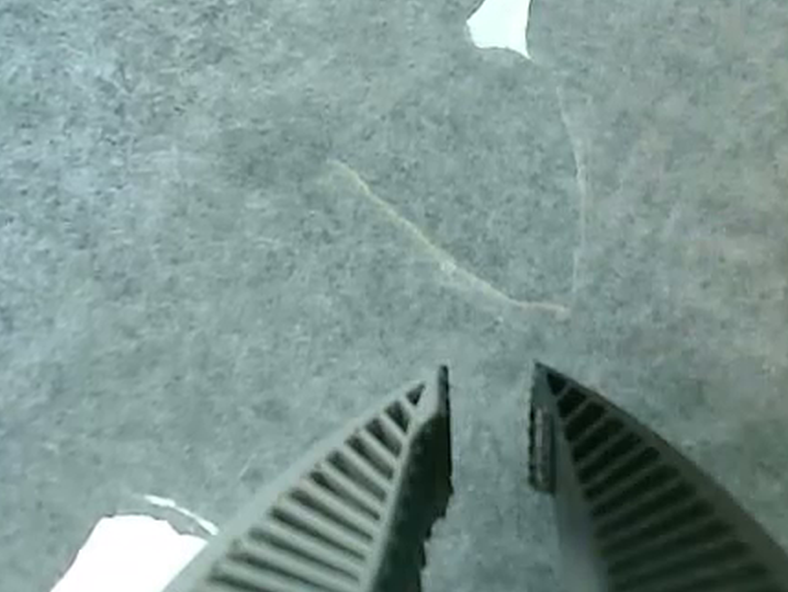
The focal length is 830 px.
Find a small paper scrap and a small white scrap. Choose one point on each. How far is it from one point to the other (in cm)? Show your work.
Small paper scrap: at (129, 557), depth ≈ 15.0 cm
Small white scrap: at (496, 24), depth ≈ 17.8 cm
Gap across the image ≈ 12.3 cm
Depth gap = 17.8 − 15.0 = 2.8 cm
Total distance = √(gap across the image² + depth gap²) = √(12.3² + 2.8²) = 12.6 cm
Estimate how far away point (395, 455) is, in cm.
10.7
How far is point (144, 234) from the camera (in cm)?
16.7
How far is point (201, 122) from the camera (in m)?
0.174
